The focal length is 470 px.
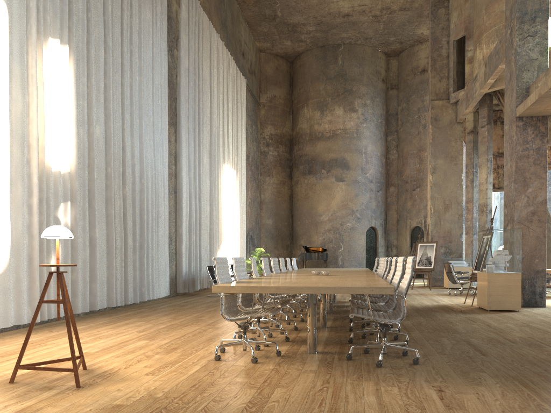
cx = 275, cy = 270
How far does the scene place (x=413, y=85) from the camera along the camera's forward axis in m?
23.5

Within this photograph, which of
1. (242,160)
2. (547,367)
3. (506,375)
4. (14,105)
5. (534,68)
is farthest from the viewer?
(242,160)

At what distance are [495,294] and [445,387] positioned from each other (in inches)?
233

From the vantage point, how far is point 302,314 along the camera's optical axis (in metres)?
8.53

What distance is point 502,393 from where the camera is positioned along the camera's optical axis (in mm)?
3487

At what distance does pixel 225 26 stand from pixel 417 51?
10.6 metres

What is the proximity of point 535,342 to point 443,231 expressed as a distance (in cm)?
1143

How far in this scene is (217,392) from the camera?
355cm

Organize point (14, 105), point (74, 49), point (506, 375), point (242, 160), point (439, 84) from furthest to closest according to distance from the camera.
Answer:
point (242, 160) → point (439, 84) → point (74, 49) → point (14, 105) → point (506, 375)

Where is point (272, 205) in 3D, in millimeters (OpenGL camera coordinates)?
(-182, 3394, -24578)

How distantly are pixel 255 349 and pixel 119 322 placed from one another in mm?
3258

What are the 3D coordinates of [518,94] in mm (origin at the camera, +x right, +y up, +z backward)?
(4909, 3551, -9535)

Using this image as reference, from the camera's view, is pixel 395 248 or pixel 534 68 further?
pixel 395 248

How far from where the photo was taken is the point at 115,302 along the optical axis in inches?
365

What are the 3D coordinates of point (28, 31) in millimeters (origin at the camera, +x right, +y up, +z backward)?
(-3558, 3448, -6820)

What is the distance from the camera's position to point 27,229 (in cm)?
682

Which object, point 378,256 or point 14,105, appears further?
point 378,256

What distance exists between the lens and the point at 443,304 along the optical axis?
10348mm

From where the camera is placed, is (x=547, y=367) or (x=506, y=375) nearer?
(x=506, y=375)

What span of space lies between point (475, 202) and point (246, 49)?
12025 millimetres

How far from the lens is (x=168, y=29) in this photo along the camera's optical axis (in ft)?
40.3

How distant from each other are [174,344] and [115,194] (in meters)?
4.78

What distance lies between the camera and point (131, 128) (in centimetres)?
993
